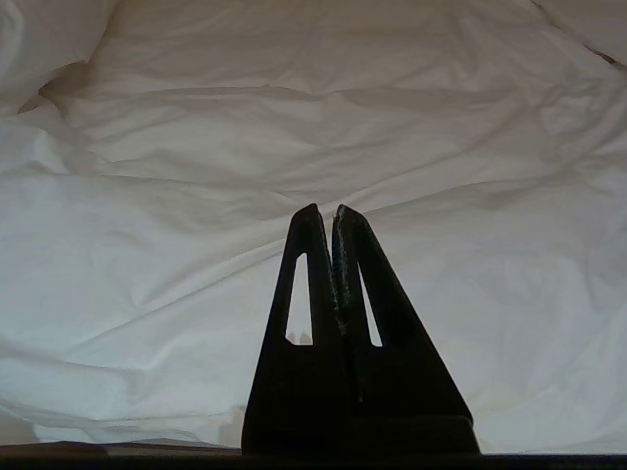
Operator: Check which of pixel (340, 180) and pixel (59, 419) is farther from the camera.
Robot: pixel (340, 180)
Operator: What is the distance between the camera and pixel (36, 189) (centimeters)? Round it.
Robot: 36 cm
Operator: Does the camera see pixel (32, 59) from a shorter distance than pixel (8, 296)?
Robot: no
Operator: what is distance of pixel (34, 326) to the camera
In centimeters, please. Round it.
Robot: 32 cm
